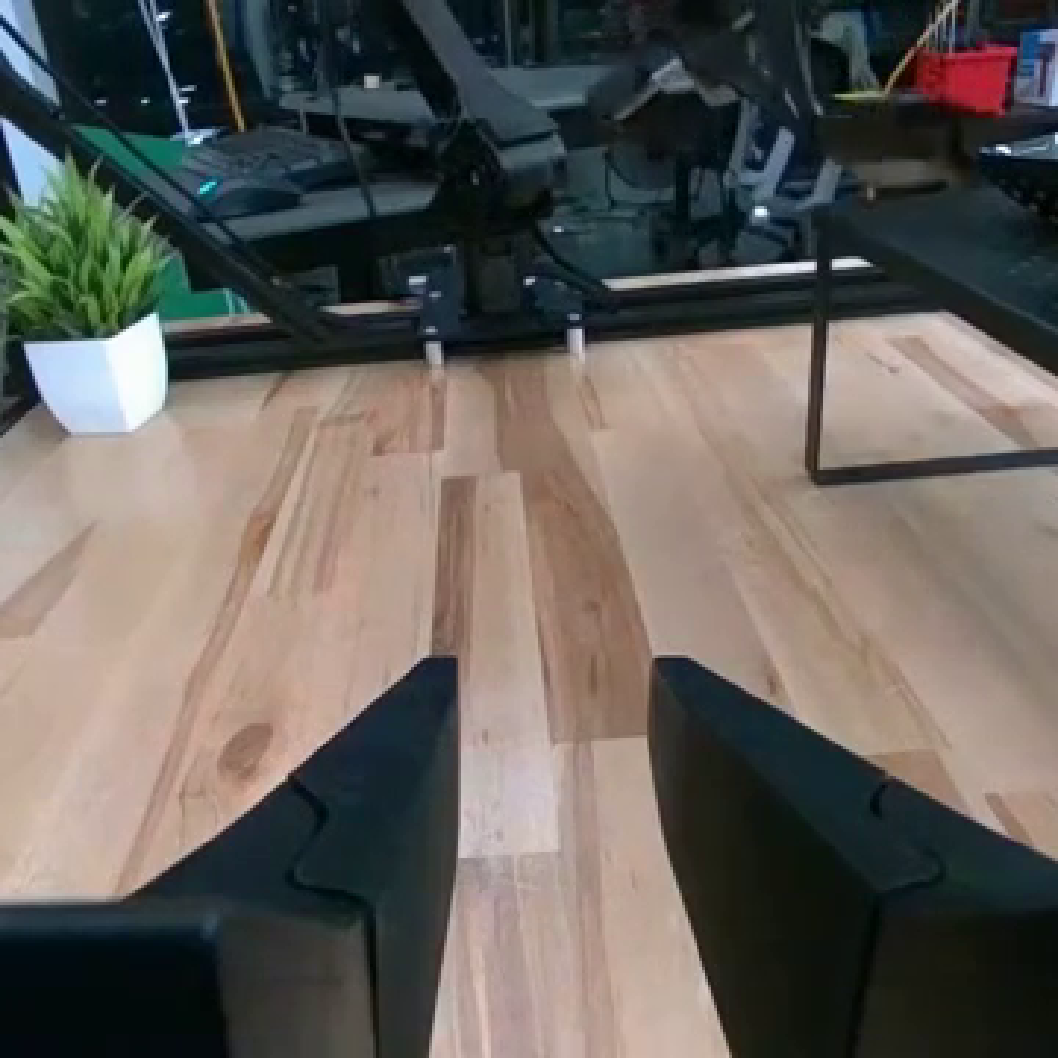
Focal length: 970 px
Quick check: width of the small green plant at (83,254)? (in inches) To fit around the small green plant at (83,254), the fingers should spread 3.7 inches.
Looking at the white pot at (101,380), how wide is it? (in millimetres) The white pot at (101,380) has a width of 81 millimetres.
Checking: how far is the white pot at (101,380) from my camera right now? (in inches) The white pot at (101,380) appears at a camera distance of 24.4 inches.
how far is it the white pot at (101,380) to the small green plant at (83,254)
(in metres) distance from the white pot at (101,380) to the small green plant at (83,254) is roughly 0.080 metres
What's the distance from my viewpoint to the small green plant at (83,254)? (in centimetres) The distance between the lens and the small green plant at (83,254) is 58.2 centimetres.
